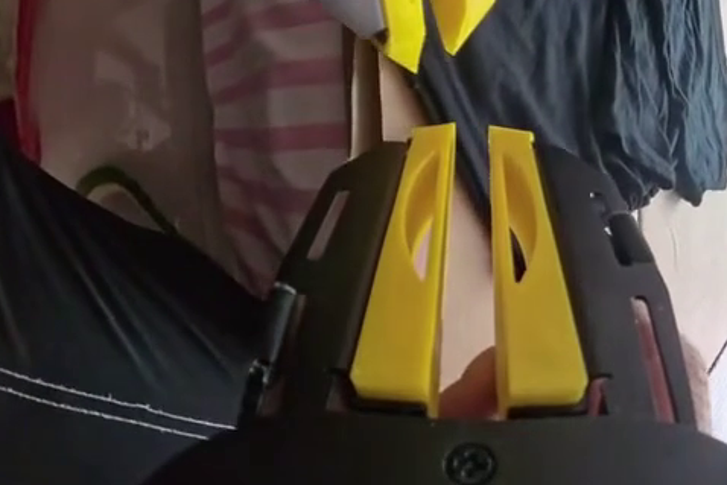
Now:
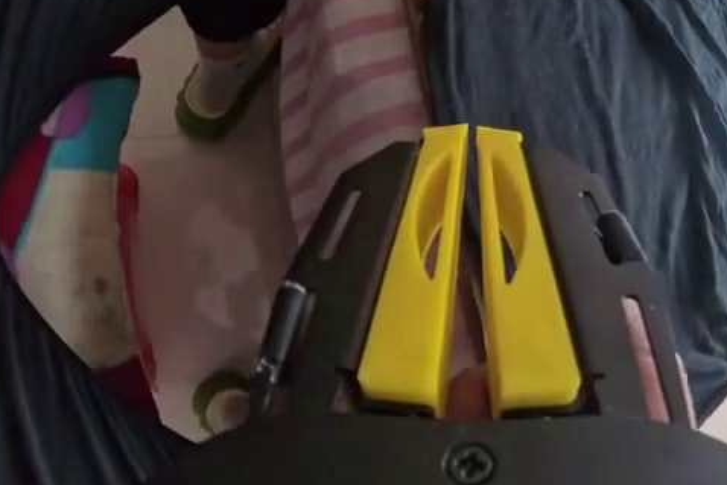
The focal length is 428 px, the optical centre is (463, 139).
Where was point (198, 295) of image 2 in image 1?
[95, 84]
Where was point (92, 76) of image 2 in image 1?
out of view
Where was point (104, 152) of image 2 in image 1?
out of view
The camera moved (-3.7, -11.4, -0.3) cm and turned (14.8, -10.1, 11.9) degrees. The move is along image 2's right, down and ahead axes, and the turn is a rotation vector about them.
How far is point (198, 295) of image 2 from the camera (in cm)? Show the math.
Same point in image 1: (95, 84)
Lens distortion: too large to triangulate
Depth ≈ 78.8 cm
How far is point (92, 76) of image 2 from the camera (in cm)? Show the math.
Same point in image 1: out of view, so can't triangulate
Depth ≈ 38.6 cm
